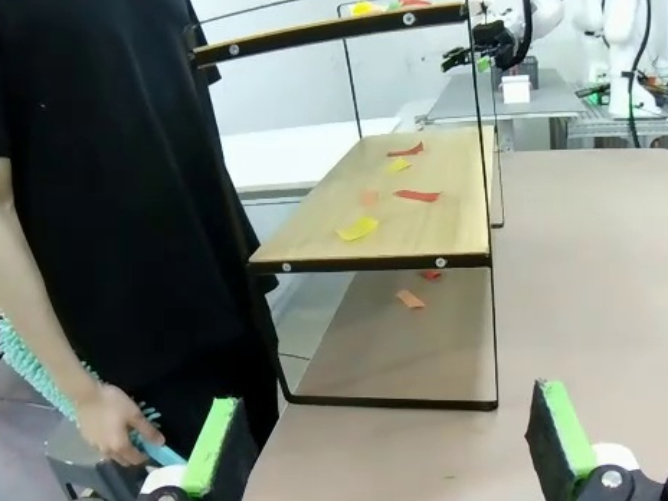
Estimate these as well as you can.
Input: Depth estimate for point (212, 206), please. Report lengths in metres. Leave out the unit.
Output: 0.685
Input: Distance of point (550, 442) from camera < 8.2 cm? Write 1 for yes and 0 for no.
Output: 0
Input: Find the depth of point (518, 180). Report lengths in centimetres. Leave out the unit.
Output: 94.0
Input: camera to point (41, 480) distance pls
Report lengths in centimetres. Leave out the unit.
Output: 152.8
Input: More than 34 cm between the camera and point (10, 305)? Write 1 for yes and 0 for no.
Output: 1
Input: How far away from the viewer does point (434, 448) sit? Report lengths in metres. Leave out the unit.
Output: 0.416
